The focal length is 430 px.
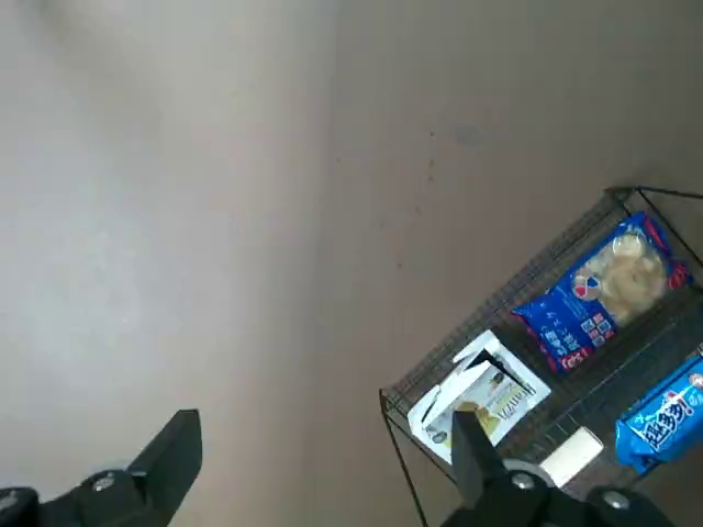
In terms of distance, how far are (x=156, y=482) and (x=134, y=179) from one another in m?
0.527

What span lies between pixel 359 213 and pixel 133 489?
0.471m

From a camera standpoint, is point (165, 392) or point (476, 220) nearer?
point (476, 220)

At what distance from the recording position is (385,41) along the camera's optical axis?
1.710 ft

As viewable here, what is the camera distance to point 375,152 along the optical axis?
53.8 cm

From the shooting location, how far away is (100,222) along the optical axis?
557mm

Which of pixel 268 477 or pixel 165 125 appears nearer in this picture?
pixel 165 125

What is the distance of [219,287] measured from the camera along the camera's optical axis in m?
0.564

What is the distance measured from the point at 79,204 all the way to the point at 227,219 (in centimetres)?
19.8

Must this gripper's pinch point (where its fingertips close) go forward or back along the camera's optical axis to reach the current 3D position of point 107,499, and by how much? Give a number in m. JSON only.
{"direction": "back", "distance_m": 0.065}

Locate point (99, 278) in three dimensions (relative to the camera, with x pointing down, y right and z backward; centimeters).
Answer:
(1.7, -34.0, -56.7)

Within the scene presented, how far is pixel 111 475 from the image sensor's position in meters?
0.098

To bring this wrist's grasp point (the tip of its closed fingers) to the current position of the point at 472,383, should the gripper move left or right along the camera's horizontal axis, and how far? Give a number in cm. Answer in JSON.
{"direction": "right", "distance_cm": 14.9}

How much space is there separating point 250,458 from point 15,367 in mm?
349

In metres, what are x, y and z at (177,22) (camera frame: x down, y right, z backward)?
(-0.302, -0.218, -0.524)

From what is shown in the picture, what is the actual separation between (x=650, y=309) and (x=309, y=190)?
0.460 m

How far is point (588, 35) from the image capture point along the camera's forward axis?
514mm

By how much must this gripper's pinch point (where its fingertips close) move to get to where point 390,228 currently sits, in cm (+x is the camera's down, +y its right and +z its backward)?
(-10.2, 5.7, -39.3)

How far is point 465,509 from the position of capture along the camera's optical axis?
0.082 m

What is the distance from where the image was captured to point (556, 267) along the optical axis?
544 millimetres

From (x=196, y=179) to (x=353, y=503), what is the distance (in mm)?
493

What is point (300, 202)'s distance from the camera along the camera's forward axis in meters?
0.548

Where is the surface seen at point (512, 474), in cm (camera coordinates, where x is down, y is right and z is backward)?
(4.9, 3.7, -9.8)

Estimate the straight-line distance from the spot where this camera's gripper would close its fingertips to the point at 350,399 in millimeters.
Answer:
441

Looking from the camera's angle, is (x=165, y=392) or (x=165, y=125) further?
(x=165, y=392)
